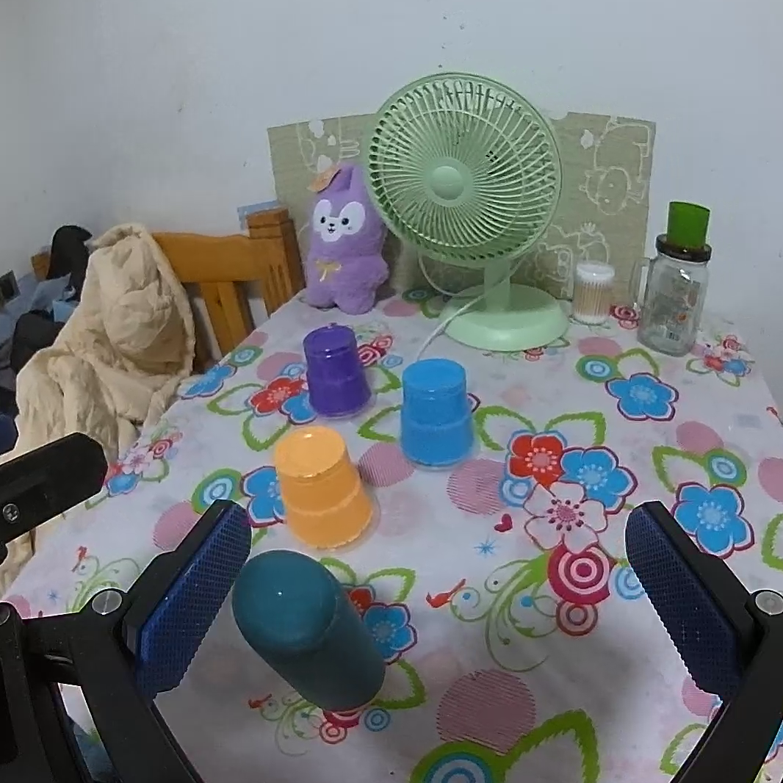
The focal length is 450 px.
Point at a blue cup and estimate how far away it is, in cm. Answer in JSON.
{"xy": [434, 418], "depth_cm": 36.7}
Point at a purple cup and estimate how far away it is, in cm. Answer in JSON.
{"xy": [336, 381], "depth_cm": 43.7}
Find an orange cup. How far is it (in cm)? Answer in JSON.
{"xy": [328, 507], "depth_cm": 30.1}
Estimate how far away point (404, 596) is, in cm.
28.9
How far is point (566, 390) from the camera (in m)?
0.478
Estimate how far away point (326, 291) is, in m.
0.655
